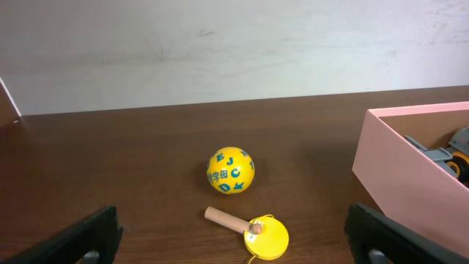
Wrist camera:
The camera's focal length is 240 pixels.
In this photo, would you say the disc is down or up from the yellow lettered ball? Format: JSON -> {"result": "down"}
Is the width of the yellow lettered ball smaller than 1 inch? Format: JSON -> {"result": false}
